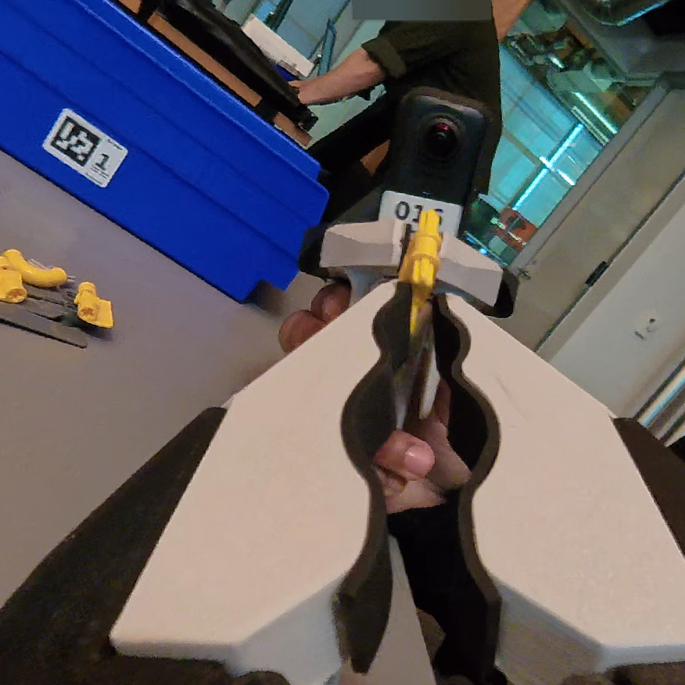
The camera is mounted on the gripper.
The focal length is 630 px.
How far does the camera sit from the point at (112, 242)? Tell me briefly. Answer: Estimated at 0.414 m.
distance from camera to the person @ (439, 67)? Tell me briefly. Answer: 1.941 m, roughly.
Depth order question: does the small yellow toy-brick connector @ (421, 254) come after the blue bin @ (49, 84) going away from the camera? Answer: No.
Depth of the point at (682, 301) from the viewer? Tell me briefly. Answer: Maybe 2.969 m.
